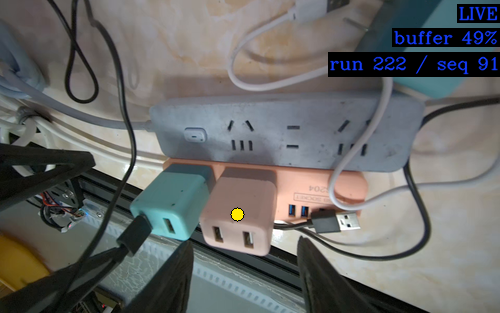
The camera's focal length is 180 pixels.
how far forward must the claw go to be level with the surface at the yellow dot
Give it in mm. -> 11
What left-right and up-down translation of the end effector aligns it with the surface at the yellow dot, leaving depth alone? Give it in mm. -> left by 5 and up by 14
